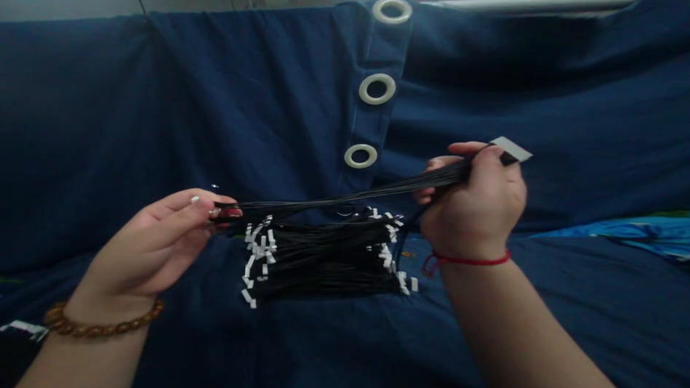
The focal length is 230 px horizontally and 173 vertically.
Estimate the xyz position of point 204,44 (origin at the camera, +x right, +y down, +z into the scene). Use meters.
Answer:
(-0.258, -0.372, 0.374)

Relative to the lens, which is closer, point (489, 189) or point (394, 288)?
point (489, 189)

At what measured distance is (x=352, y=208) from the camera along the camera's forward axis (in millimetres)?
609

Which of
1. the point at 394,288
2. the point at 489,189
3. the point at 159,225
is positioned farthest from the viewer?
the point at 394,288

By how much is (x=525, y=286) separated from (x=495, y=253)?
42mm

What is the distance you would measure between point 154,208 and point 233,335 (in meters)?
0.301

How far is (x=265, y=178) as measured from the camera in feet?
1.681

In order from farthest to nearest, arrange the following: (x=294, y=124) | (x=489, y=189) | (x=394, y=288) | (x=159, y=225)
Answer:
(x=294, y=124) → (x=394, y=288) → (x=489, y=189) → (x=159, y=225)

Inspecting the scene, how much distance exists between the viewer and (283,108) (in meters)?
0.457

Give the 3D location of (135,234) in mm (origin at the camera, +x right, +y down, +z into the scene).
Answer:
(-139, 37, 128)

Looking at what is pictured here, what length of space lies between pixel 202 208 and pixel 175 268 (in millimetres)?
82

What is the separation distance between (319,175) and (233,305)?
1.244ft

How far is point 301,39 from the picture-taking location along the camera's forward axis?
41.8 cm

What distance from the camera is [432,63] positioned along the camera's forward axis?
50.1 cm

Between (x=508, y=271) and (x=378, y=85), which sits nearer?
(x=508, y=271)

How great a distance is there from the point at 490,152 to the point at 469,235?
87 millimetres

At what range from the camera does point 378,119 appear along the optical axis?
20.15 inches

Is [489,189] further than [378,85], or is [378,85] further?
[378,85]

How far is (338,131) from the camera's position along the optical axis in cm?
50.4

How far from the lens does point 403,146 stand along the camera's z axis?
558mm

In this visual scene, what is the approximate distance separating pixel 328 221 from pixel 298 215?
0.265ft

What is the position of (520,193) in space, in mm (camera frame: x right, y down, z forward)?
(127, -1, 209)

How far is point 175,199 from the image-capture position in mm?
160
